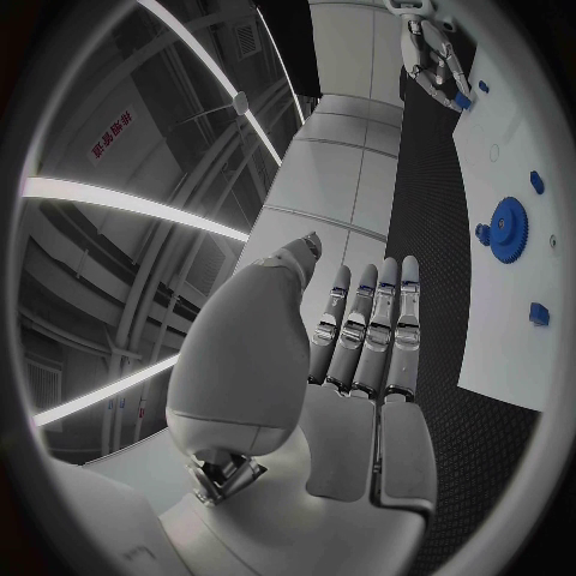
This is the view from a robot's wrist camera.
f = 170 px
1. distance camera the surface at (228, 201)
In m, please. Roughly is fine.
2.7 m
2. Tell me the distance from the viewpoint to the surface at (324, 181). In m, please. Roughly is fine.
1.4 m
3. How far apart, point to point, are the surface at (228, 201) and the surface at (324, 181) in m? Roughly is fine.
2.0 m
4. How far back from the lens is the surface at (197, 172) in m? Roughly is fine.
1.7 m
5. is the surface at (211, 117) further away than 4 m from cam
no
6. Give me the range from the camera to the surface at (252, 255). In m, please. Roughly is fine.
1.3 m
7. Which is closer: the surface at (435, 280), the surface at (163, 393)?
the surface at (435, 280)
